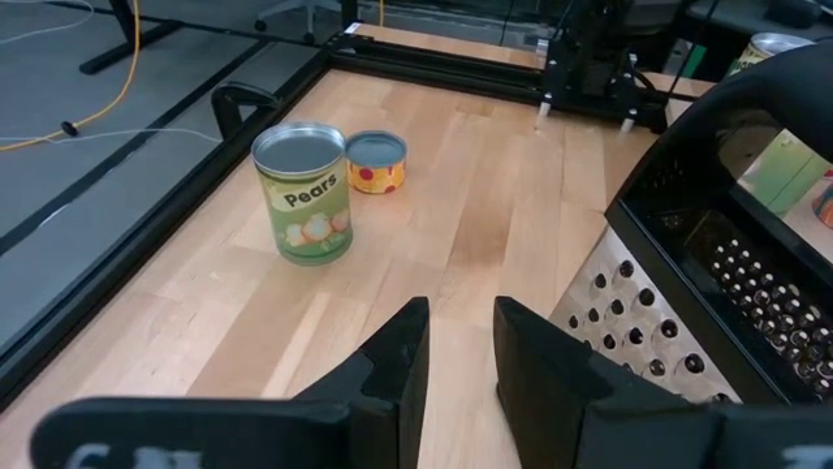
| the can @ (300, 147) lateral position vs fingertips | 10.0 centimetres left. |
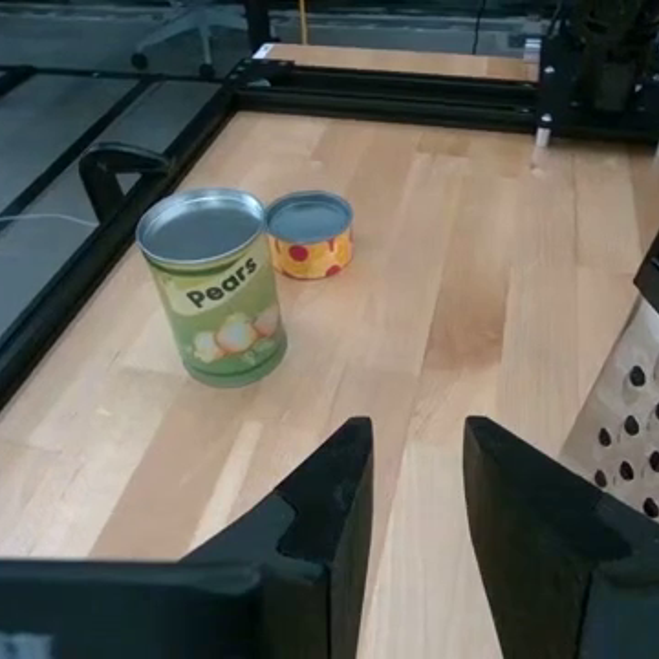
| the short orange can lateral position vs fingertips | 4.8 centimetres left. |
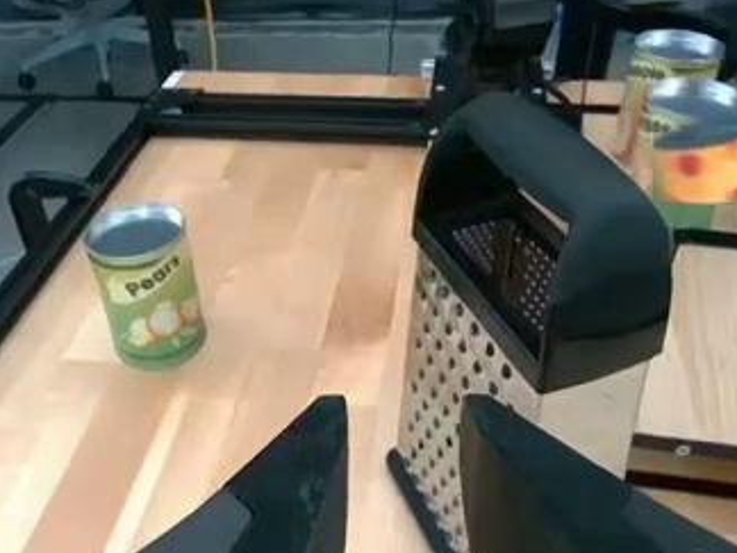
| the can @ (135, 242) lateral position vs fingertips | 14.0 centimetres left. |
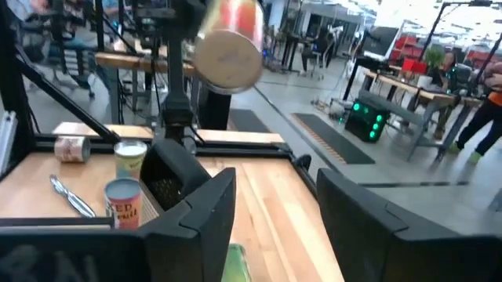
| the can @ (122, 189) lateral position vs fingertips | 24.4 centimetres left. |
